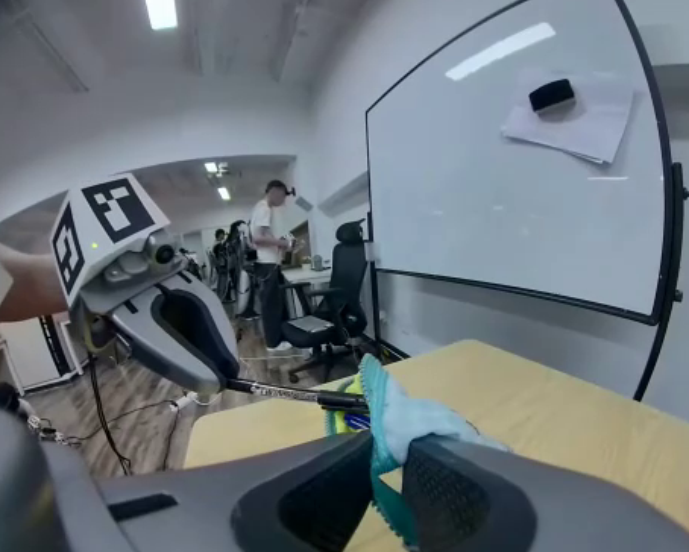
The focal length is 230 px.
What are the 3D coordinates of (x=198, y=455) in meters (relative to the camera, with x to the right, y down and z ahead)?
(-0.202, 0.215, 0.223)

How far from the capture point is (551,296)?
1.373ft

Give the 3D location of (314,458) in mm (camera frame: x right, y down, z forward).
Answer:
(-13, 63, 66)

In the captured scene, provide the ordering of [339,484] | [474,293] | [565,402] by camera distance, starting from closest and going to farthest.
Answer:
[339,484] < [565,402] < [474,293]

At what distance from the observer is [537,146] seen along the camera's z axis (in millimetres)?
415

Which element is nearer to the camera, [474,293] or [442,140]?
[442,140]

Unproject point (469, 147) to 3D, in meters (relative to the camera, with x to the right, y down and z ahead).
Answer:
(0.361, -0.412, 0.612)

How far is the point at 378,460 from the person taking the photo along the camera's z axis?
0.082 meters

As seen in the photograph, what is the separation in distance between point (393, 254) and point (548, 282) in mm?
709

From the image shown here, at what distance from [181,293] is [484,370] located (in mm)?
458

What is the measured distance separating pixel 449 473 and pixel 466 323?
1.139 m

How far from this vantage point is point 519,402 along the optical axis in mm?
236

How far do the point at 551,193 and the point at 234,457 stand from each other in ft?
2.534

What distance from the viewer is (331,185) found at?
87.26 inches

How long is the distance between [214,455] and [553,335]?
3.332ft

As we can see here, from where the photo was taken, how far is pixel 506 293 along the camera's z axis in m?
0.806

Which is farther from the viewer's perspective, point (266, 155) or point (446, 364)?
point (266, 155)

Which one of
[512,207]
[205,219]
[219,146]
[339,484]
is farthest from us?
[205,219]

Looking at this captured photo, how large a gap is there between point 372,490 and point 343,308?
1565mm

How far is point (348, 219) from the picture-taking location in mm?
2235

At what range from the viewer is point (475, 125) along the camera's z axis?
1.892 feet

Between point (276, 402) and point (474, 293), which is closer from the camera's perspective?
point (276, 402)

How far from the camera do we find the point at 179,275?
21.0 cm
